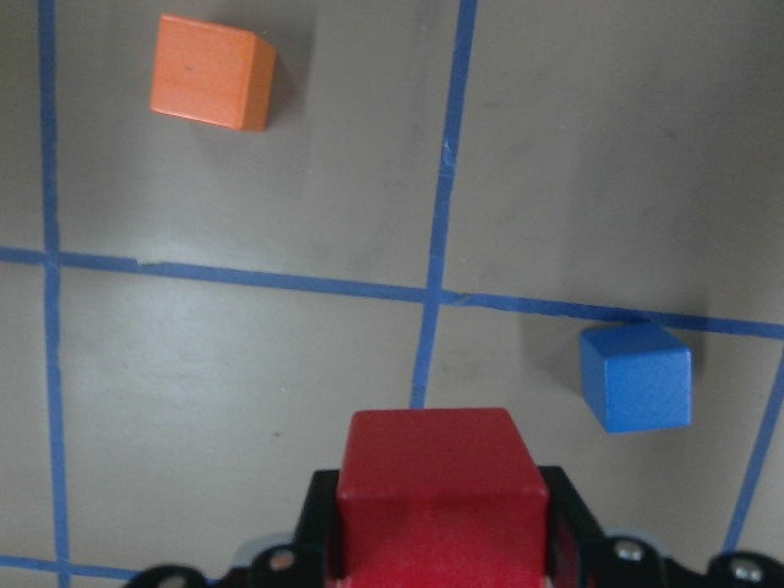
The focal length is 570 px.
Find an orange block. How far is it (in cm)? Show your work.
Position in the image: (213, 67)
Endpoints: (154, 62), (269, 85)
Size in pixels = sqrt((269 - 154)^2 + (85 - 62)^2) = 117 px
Real size: about 6.0 cm
Depth = focal length * real size / size in pixels = 570 * 6.0 / 117 = 29.2 cm
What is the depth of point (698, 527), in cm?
40.4
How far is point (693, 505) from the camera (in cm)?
39.9
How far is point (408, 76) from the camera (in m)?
0.329
